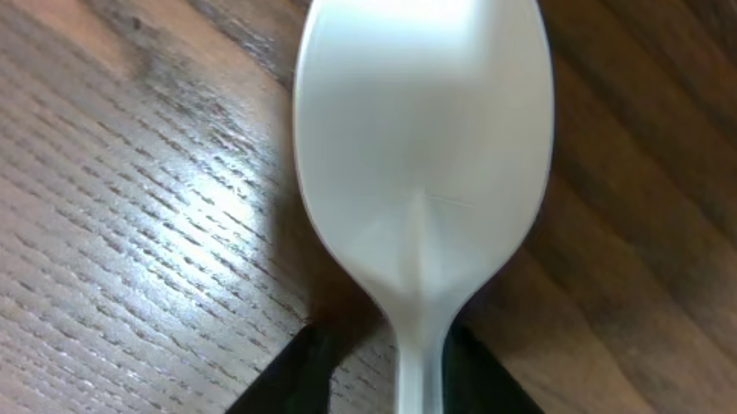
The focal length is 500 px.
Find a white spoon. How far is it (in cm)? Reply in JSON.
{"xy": [425, 75], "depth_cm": 7.5}
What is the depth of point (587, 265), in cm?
9.1
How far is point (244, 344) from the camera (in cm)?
9.7
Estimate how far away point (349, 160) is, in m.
0.08
